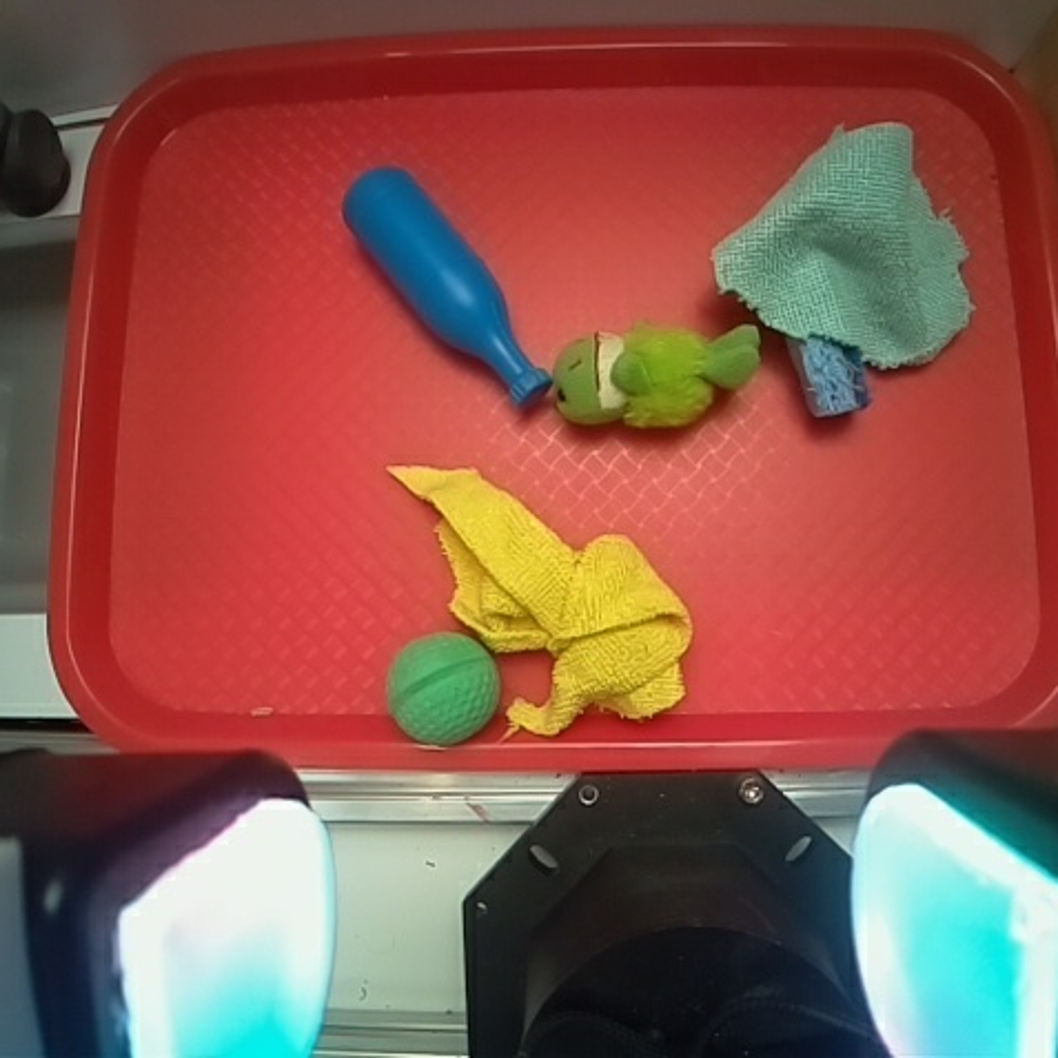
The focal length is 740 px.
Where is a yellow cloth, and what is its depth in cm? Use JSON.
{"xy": [560, 604], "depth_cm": 26.6}
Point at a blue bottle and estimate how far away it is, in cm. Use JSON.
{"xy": [435, 273], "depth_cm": 29.2}
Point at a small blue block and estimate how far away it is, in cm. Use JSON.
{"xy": [839, 382], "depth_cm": 28.7}
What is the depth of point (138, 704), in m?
0.30
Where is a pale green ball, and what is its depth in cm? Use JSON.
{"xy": [442, 688], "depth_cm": 26.5}
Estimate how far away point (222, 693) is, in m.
0.30
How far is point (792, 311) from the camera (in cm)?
28.6
